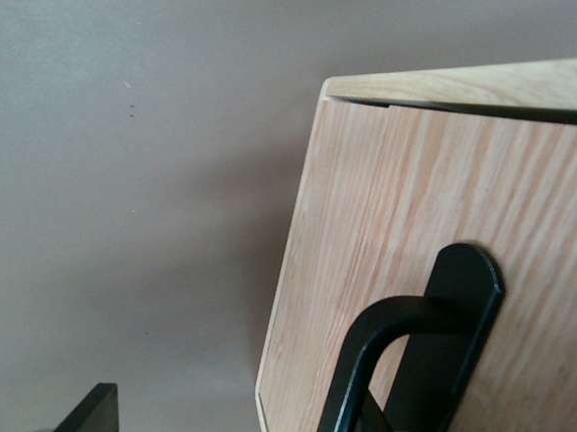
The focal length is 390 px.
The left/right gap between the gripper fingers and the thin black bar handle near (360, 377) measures 1.8 inches to the right.
